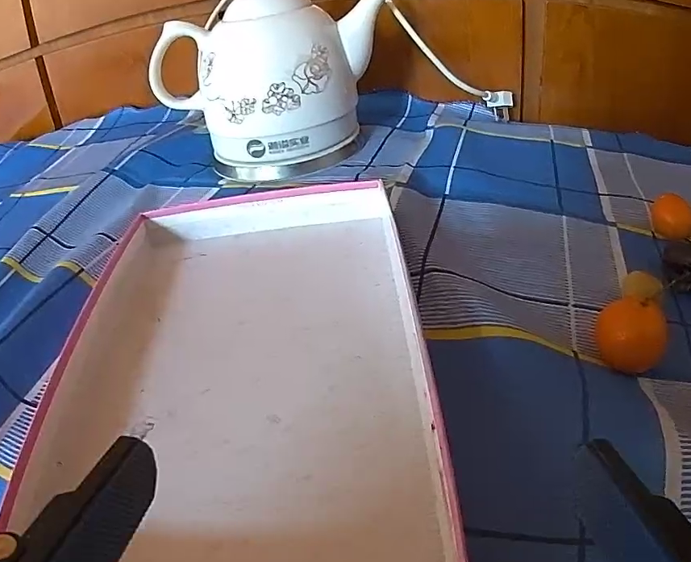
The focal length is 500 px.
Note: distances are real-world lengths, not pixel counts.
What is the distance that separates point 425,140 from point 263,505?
0.39 meters

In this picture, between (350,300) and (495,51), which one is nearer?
(350,300)

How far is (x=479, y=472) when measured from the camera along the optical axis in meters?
0.19

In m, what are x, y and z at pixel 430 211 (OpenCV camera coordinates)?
(0.063, -0.052, 0.364)

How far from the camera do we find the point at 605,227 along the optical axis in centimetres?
34.2

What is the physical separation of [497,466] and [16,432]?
25.8cm

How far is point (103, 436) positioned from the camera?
0.735 feet

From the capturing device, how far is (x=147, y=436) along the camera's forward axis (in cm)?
22.4

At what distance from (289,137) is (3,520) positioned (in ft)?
1.20

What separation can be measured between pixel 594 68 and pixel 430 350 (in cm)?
43.8

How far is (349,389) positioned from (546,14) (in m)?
0.48

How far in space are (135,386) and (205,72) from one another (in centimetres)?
29.9

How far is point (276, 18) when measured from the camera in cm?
38.5

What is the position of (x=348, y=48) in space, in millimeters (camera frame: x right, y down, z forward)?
(2, -215, 423)

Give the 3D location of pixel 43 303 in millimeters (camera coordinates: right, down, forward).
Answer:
(-211, 14, 300)

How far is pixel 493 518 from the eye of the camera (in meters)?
0.17

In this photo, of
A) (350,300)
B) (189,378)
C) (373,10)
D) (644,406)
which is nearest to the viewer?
(644,406)

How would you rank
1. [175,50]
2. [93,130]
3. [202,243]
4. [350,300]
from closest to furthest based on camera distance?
[350,300] < [202,243] < [175,50] < [93,130]

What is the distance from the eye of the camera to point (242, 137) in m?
0.43

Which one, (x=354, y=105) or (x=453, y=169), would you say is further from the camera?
(x=354, y=105)

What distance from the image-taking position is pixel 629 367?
0.22 metres

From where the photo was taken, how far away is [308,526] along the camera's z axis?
182 mm

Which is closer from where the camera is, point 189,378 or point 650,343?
point 650,343
